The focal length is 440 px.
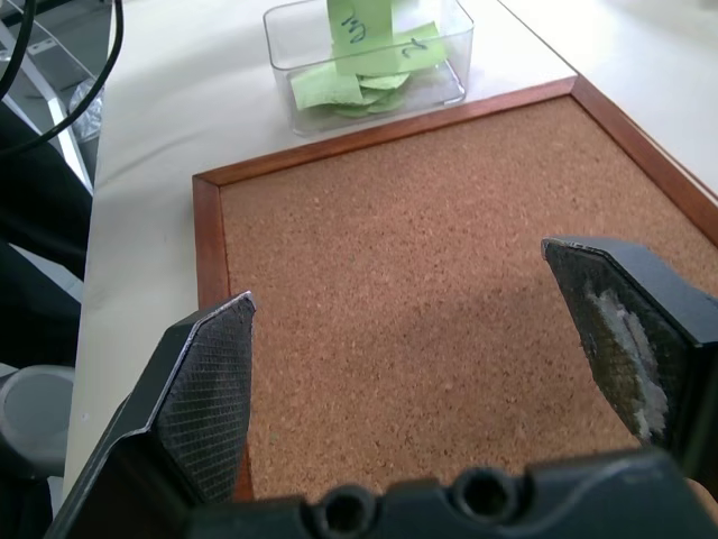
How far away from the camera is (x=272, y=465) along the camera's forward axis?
0.610 ft

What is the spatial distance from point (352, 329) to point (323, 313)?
0.058ft

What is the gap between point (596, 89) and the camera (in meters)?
0.304

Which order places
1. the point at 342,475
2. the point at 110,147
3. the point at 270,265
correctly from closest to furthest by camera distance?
1. the point at 342,475
2. the point at 270,265
3. the point at 110,147

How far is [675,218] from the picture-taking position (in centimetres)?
24.7

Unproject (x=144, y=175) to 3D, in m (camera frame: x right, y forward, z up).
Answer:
(-0.149, 0.311, 0.066)

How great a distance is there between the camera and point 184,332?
7.5cm

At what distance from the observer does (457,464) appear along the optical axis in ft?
0.603

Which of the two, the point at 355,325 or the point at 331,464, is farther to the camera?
the point at 355,325

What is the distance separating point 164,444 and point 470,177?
25.1 centimetres

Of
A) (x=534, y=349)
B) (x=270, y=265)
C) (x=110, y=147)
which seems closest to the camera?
(x=534, y=349)

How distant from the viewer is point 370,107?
1.009 ft

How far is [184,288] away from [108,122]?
0.197 m

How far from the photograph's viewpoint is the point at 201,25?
441 millimetres

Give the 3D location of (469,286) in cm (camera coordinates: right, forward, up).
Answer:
(6.0, 23.3, -0.9)

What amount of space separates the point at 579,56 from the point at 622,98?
0.060 meters

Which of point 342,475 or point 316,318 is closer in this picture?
point 342,475

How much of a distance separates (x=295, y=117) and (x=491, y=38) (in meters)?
0.186

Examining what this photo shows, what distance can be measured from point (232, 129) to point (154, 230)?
102mm

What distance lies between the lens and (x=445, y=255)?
246 millimetres

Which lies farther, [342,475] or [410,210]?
[410,210]

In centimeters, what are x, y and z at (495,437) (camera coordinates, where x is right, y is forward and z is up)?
(6.0, 18.9, -7.2)

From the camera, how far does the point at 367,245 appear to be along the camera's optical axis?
0.827 feet
